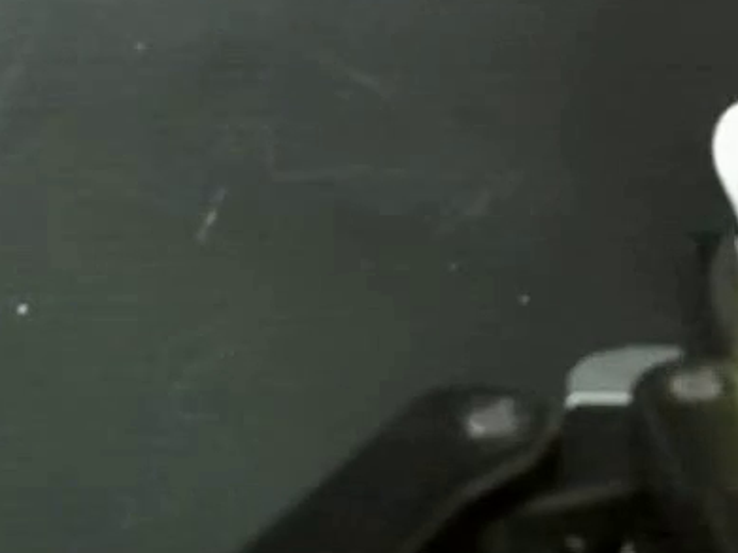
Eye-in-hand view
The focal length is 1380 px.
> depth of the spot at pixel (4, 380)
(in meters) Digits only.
0.205
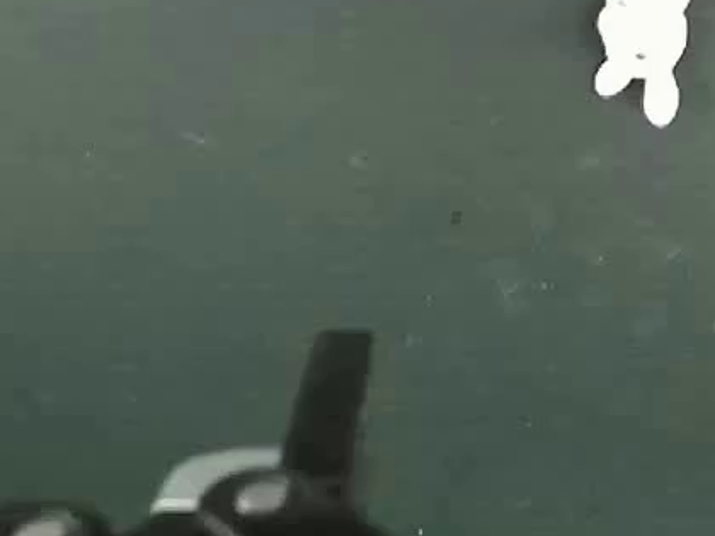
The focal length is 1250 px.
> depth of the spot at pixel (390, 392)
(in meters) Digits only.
0.625
